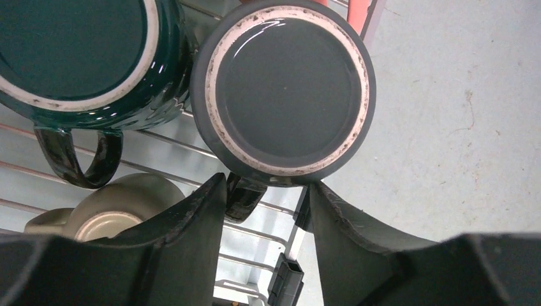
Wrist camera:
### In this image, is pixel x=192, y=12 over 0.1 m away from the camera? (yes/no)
Yes.

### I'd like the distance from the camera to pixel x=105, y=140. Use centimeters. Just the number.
16.6

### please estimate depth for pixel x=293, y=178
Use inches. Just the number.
4.7

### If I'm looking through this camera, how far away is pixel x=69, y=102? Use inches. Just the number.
4.0

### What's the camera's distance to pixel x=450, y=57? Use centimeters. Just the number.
27.6

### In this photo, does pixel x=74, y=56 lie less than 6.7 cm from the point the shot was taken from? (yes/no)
No.

